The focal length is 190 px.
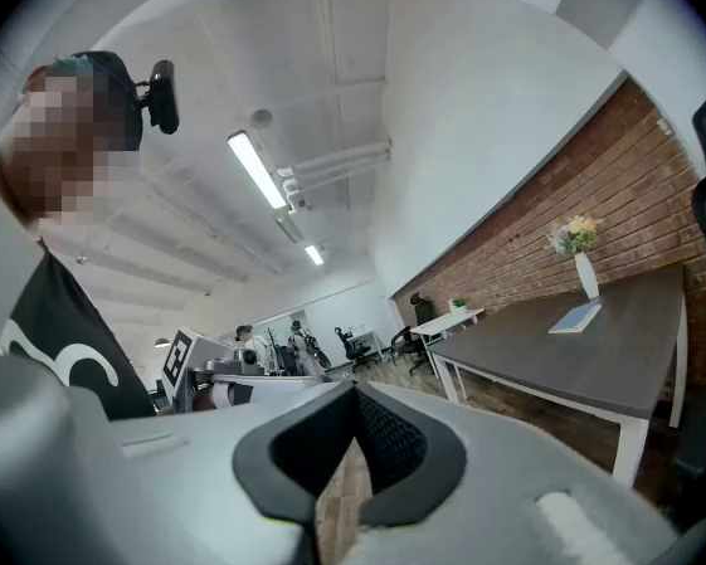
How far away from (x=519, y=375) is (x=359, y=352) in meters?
4.117

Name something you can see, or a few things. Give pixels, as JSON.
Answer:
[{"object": "notebook", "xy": [575, 320]}]

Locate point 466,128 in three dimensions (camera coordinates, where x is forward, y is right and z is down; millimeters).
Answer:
(895, 695, -962)

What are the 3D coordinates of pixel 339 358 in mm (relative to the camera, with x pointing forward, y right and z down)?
(4791, -369, 1989)

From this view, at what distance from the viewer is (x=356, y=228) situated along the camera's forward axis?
4.246 meters

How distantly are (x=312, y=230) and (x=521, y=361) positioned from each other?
12.417ft

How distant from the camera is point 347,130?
6.250ft

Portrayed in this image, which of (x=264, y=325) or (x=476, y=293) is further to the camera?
(x=264, y=325)

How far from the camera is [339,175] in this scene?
210.1 cm

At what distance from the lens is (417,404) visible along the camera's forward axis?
7.3 cm

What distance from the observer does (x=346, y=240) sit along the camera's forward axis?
4729 mm

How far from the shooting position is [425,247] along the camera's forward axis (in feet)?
7.003

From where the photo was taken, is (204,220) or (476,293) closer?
(476,293)

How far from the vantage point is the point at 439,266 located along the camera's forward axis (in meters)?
2.216

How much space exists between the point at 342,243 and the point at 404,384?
3530 millimetres

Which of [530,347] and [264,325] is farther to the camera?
[264,325]

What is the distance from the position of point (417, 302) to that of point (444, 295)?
30.81 inches

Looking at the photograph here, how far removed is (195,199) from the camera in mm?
2186
